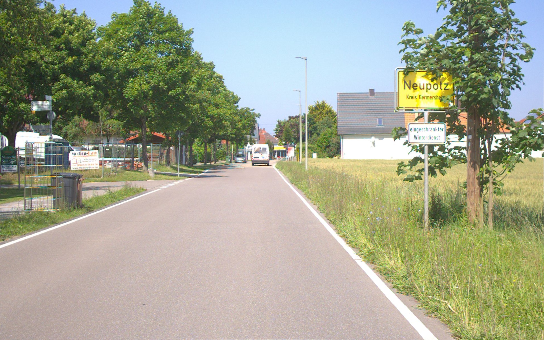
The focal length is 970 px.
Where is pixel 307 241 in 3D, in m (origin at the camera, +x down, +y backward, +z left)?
(1.29, -16.75, -0.65)

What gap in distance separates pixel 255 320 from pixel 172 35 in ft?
163

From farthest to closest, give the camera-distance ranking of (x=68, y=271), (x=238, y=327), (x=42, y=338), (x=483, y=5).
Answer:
(x=483, y=5) > (x=68, y=271) > (x=238, y=327) > (x=42, y=338)

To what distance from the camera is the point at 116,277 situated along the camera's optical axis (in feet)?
39.3

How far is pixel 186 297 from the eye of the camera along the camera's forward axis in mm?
10331

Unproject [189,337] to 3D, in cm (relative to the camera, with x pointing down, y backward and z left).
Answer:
(140, -803, 67)

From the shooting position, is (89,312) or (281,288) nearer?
(89,312)

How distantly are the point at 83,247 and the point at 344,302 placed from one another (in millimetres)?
6798

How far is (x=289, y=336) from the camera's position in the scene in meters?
8.15

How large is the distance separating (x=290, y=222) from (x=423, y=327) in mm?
12597

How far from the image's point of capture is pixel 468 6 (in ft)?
50.6

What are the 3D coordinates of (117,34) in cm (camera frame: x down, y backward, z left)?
(-778, -5746, 906)

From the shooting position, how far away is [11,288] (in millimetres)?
11044

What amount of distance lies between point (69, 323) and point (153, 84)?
47.4m

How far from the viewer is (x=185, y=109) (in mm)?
58746

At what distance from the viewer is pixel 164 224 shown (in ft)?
68.0

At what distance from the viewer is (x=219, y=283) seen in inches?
449

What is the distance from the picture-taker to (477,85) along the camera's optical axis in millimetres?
14367

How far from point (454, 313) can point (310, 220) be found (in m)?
13.1

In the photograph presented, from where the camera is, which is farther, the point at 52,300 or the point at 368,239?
the point at 368,239

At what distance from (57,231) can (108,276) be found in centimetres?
699

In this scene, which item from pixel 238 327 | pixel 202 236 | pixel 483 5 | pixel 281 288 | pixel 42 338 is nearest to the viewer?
pixel 42 338

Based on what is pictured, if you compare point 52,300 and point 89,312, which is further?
point 52,300
